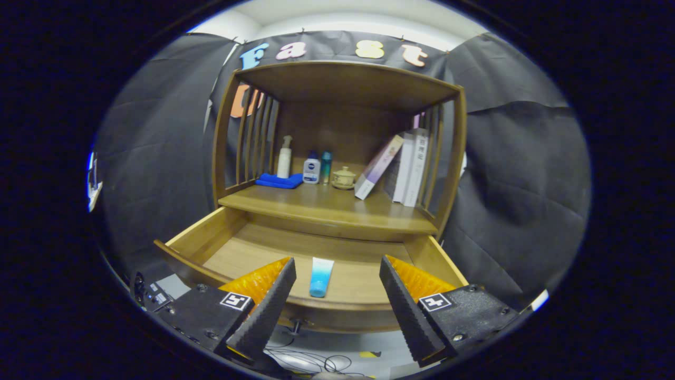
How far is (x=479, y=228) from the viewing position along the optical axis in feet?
2.079

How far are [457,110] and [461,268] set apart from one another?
863 millimetres

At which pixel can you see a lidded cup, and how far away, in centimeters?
(344,178), 59.1 centimeters

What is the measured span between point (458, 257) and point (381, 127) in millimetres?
861

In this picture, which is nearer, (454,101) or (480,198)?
(454,101)

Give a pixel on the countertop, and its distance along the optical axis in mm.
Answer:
(327,208), 407 mm

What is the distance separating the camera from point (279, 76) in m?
0.334

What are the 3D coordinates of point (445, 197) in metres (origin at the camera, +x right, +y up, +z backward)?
(0.223, -0.012, -0.317)

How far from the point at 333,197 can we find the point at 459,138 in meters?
0.385

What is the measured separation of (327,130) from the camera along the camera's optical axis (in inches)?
24.91

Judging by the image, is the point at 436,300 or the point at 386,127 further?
the point at 386,127

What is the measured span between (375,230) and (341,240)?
0.142 m

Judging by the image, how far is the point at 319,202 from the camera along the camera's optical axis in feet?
1.449

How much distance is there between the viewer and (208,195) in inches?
38.12

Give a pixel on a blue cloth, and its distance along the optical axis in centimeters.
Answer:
(279, 181), 53.9 centimeters

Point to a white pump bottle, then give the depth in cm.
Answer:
(285, 157), 61.9 cm

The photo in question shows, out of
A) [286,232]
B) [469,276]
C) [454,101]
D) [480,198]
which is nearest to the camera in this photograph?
[454,101]

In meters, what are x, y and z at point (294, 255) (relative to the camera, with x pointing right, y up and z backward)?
(-0.112, -0.171, -0.362)

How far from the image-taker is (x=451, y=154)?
305 millimetres

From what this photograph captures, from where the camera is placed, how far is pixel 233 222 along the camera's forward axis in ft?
1.270

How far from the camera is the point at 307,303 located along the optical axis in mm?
200
